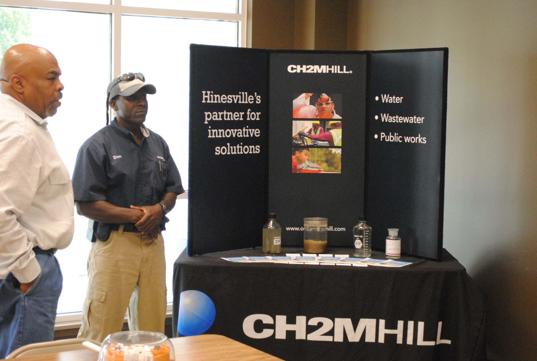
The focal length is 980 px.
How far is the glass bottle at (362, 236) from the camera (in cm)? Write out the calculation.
Edges: (362, 215), (362, 257)
Physical size ≈ 23.7 cm
Size in pixels = 257 - 215 = 42 px
Distance from the camera = focal length * physical size / size in pixels = 980 * 23.7 / 42 = 553.0 cm
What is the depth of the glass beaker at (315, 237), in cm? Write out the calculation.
Edges: (315, 217), (315, 253)
Physical size ≈ 21.2 cm
Size in pixels = 253 - 217 = 36 px
Distance from the camera = focal length * physical size / size in pixels = 980 * 21.2 / 36 = 577.1 cm
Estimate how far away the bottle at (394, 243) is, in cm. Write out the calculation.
Edges: (393, 228), (393, 259)
Physical size ≈ 17.5 cm
Size in pixels = 259 - 228 = 31 px
Distance from the camera = focal length * physical size / size in pixels = 980 * 17.5 / 31 = 553.2 cm
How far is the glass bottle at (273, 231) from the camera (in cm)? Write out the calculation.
Edges: (272, 213), (271, 254)
Physical size ≈ 23.7 cm
Size in pixels = sqrt((272 - 271)^2 + (254 - 213)^2) = 41 px
Distance from the camera = focal length * physical size / size in pixels = 980 * 23.7 / 41 = 566.5 cm
